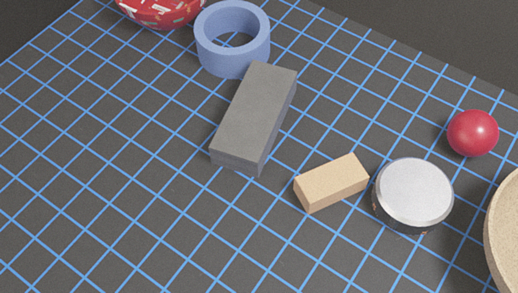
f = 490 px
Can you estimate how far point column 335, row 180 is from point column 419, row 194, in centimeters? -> 9 cm
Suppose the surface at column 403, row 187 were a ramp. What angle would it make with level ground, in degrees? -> 0°
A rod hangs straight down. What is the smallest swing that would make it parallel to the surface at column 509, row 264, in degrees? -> 54°
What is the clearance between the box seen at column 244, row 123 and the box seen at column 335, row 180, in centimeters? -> 4 cm
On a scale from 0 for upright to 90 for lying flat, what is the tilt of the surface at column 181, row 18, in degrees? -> 20°
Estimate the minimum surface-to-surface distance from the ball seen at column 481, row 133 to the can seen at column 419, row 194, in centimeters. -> 4 cm
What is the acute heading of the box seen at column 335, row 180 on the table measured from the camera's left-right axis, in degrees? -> 25°
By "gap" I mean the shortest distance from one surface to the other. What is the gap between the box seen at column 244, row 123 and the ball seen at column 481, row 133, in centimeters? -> 19 cm
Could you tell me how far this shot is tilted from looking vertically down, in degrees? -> 32°
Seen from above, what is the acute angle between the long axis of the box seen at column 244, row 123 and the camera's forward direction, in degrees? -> 22°
